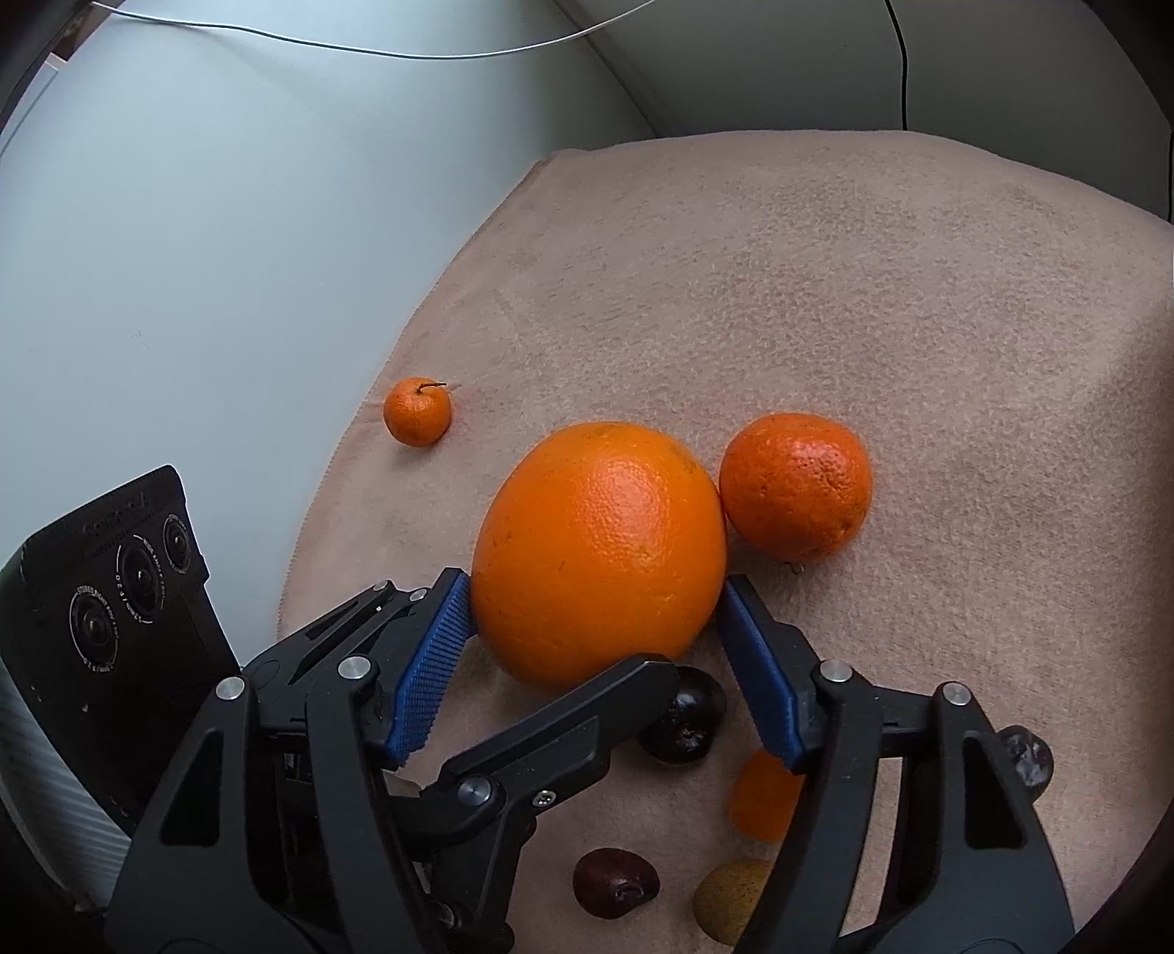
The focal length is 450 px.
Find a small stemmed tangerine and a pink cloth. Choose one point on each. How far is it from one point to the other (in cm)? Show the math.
Small stemmed tangerine: pixel (417, 412), depth ≈ 21.8 cm
Pink cloth: pixel (843, 294), depth ≈ 13.2 cm
Difference across the image ≈ 17.8 cm
Depth difference = 21.8 - 13.2 = 8.6 cm
Straight-line distance = √(difference across the image² + depth difference²) = √(17.8² + 8.6²) = 19.8 cm
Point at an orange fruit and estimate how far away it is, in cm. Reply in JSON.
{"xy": [766, 797], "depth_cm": 7.6}
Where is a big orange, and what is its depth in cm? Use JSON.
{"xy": [597, 547], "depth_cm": 9.0}
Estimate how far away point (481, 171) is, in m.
0.28
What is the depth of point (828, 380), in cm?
12.7
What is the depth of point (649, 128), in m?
0.37
